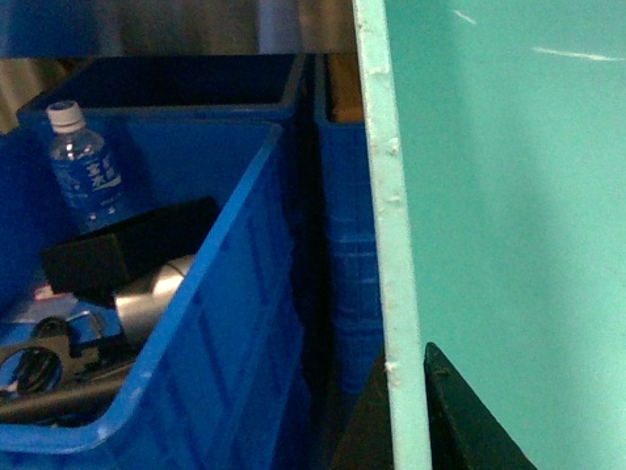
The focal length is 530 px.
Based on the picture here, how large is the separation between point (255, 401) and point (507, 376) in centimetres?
45.9

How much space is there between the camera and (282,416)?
2.172 ft

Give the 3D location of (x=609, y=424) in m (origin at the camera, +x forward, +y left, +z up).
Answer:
(0.145, -0.086, -0.055)

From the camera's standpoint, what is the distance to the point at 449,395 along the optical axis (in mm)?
78

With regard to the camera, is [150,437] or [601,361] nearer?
[601,361]

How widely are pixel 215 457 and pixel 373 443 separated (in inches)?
16.95

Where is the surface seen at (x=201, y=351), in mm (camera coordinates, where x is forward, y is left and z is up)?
(421, 86, -91)

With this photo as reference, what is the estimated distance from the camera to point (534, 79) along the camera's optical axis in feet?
0.553

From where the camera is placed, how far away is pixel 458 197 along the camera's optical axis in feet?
0.533

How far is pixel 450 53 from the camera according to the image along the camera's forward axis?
0.574 ft

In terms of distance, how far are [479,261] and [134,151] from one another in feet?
1.973

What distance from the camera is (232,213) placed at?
0.480 meters

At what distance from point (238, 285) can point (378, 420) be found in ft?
1.445

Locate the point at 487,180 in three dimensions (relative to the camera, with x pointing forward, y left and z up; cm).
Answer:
(16.3, -5.5, 1.7)

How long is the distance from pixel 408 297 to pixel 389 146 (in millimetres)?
22

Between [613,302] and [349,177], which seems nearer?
[613,302]

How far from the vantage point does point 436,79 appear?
17.3 cm

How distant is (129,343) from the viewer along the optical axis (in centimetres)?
54.4

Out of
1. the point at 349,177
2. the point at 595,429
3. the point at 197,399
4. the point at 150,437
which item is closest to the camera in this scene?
the point at 595,429

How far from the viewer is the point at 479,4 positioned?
0.179 m

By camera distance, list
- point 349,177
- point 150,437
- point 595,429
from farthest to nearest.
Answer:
point 349,177, point 150,437, point 595,429

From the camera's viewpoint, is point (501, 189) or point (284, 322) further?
point (284, 322)

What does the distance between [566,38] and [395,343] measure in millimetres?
143
